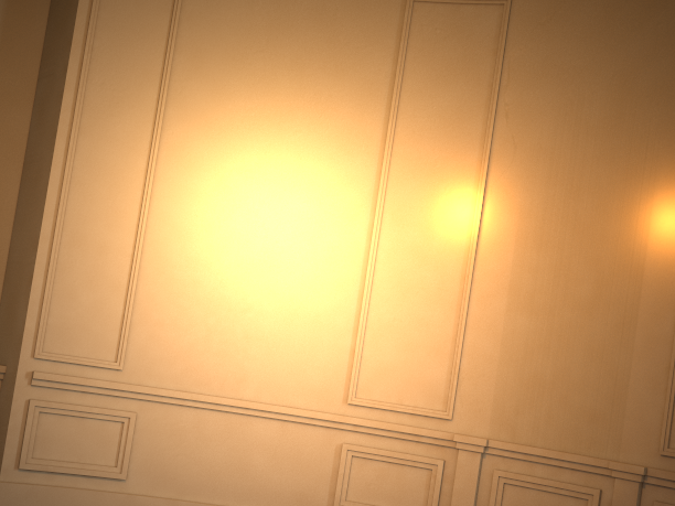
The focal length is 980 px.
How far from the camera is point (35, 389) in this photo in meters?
6.19

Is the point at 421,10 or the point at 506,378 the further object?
the point at 421,10

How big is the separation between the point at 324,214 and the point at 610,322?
6.61 feet

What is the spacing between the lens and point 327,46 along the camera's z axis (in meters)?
6.82

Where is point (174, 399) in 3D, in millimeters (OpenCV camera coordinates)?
(-1082, 975, 6439)

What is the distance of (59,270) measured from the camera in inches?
248

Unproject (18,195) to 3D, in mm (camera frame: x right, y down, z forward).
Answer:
(-2185, -390, 6717)

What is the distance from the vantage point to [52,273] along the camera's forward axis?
20.6 ft

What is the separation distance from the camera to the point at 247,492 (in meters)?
6.44

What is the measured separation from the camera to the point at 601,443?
19.0ft

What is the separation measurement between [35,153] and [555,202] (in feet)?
11.3

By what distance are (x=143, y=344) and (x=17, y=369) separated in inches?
32.2

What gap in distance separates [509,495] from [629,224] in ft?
5.99

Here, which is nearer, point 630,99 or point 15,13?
point 630,99

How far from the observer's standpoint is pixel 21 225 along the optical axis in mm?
6566

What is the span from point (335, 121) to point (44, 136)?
1.94m

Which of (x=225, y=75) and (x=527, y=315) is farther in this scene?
(x=225, y=75)

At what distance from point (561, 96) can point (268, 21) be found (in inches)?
80.6

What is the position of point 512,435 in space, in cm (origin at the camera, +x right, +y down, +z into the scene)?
(110, 115, 610)

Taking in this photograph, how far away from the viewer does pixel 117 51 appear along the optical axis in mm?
6539

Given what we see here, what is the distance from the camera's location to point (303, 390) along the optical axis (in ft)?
21.4
